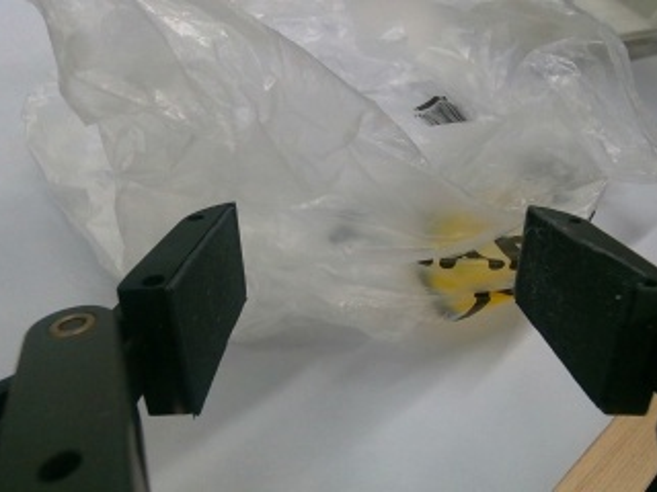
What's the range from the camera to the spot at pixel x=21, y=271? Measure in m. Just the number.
0.184
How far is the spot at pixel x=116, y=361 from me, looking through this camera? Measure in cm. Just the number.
6.5
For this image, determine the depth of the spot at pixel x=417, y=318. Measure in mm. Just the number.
204
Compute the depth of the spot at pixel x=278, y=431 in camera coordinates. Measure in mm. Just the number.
165
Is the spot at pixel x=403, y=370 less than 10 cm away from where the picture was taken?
No.
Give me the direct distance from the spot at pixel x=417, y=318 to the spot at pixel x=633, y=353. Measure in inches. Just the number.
5.2
